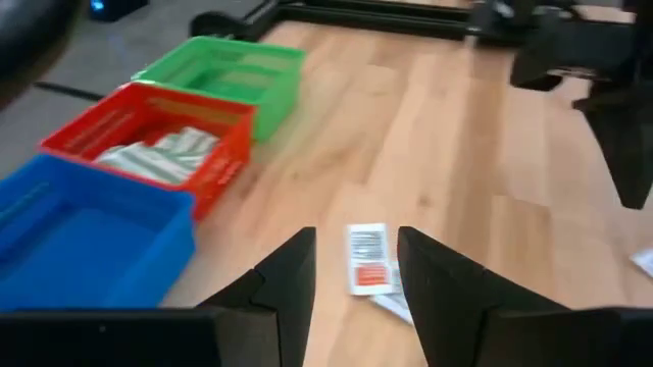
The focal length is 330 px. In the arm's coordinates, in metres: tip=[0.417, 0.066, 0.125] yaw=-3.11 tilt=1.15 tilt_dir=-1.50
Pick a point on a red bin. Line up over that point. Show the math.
Red bin: at (144, 112)
Where the gripper would land: below the picture
Error right in the picture ≈ -0.215 m
Error up in the picture ≈ 0.239 m
Picture right, in the arm's axes = (cos(yaw), sin(yaw)) = (cos(-3.11), sin(-3.11)) = (-1.000, -0.032)
Picture up, in the arm's axes = (-sin(yaw), cos(yaw)) = (0.032, -1.000)
Move = error right × picture right + error up × picture up = -0.215 × (-1.000, -0.032) + 0.239 × (0.032, -1.000) = (0.223, -0.232) m
New position = tip + move = (0.417, 0.066) + (0.223, -0.232) = (0.640, -0.166) m
Distance to move = √(0.223² + (-0.232)²) = 0.322 m
Lined up already (within 0.02 m)? 0.322 ≥ 0.02, so no
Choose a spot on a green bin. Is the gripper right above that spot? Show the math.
Green bin: at (225, 69)
Where the gripper would land: below the picture
Error right in the picture ≈ -0.148 m
Error up in the picture ≈ 0.336 m
Picture right, in the arm's axes = (cos(yaw), sin(yaw)) = (cos(-3.11), sin(-3.11)) = (-1.000, -0.032)
Picture up, in the arm's axes = (-sin(yaw), cos(yaw)) = (0.032, -1.000)
Move = error right × picture right + error up × picture up = -0.148 × (-1.000, -0.032) + 0.336 × (0.032, -1.000) = (0.159, -0.331) m
New position = tip + move = (0.417, 0.066) + (0.159, -0.331) = (0.576, -0.265) m
Distance to move = √(0.159² + (-0.331)²) = 0.367 m
Lined up (within 0.02 m)? 0.367 ≥ 0.02, so no
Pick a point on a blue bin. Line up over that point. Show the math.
Blue bin: at (98, 245)
Where the gripper would land: below the picture
Error right in the picture ≈ -0.208 m
Error up in the picture ≈ 0.092 m
Picture right, in the arm's axes = (cos(yaw), sin(yaw)) = (cos(-3.11), sin(-3.11)) = (-1.000, -0.032)
Picture up, in the arm's axes = (-sin(yaw), cos(yaw)) = (0.032, -1.000)
Move = error right × picture right + error up × picture up = -0.208 × (-1.000, -0.032) + 0.092 × (0.032, -1.000) = (0.211, -0.085) m
New position = tip + move = (0.417, 0.066) + (0.211, -0.085) = (0.628, -0.019) m
Distance to move = √(0.211² + (-0.085)²) = 0.227 m
Lined up already (within 0.02 m)? 0.227 ≥ 0.02, so no
